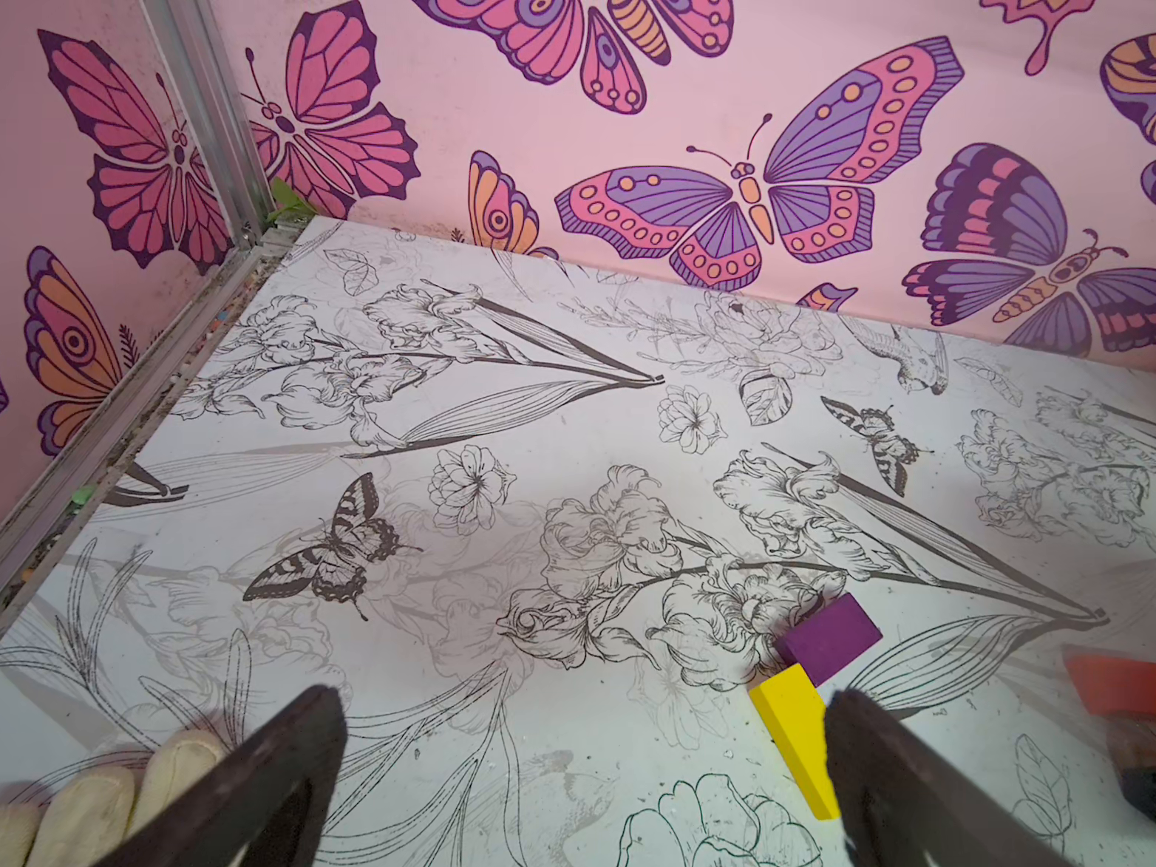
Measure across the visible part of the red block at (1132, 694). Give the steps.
Physical size ≈ 3.8 cm
Edge pixels: (1130, 718), (1136, 660)
Size in the image = √((1136 − 1130)² + (718 − 660)²) = 58 px
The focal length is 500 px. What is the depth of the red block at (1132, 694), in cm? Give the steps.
Distance from the camera = focal length × physical size / size in the image = 500 × 3.8 / 58 = 32.8 cm
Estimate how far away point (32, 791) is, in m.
0.21
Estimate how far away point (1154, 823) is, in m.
0.27
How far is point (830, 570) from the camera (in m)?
0.33
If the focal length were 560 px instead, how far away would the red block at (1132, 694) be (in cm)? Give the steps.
Distance from the camera = focal length × physical size / size in the image = 560 × 3.8 / 58 = 36.7 cm
